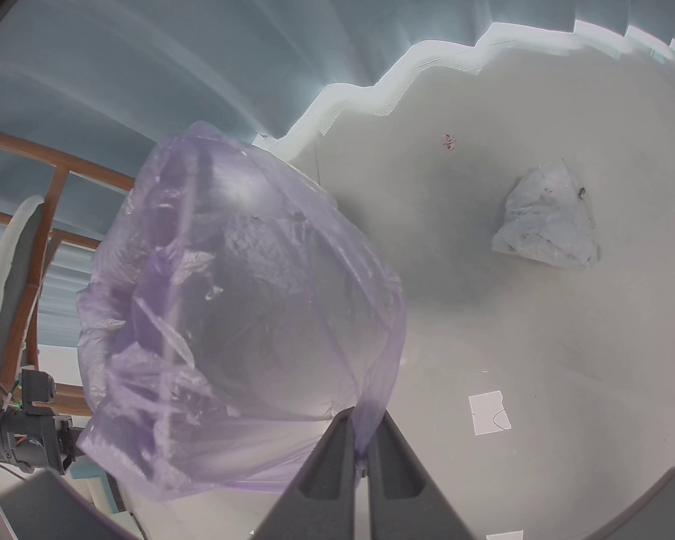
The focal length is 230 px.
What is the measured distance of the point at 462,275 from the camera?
0.24 m

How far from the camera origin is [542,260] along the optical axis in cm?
15.7

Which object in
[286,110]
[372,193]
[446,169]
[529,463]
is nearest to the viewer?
[529,463]

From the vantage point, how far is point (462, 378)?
207 millimetres

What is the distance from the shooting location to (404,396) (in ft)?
0.77

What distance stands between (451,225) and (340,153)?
251 millimetres

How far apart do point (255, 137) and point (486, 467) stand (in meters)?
0.75

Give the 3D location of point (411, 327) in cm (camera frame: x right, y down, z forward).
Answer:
(8.7, 6.7, 25.5)

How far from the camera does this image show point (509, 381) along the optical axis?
7.04 inches

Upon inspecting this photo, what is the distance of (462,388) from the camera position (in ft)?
0.67

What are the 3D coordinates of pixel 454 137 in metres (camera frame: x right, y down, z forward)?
(0.165, -0.200, 0.288)

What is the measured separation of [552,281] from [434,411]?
196 mm

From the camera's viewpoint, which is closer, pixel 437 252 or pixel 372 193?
pixel 437 252

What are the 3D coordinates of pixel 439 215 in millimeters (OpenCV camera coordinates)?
(127, -71, 272)

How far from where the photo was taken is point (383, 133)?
36.0 centimetres

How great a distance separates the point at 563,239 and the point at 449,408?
20.7 centimetres

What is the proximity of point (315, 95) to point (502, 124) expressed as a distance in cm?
37.5

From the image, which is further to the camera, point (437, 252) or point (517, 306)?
point (437, 252)

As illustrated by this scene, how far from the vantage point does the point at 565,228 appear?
14.1cm

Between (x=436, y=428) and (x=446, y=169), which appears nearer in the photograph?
(x=436, y=428)

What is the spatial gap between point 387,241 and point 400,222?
31 mm

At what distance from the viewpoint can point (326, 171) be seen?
0.41 metres

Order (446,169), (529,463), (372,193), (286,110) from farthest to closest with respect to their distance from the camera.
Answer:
(286,110), (372,193), (446,169), (529,463)
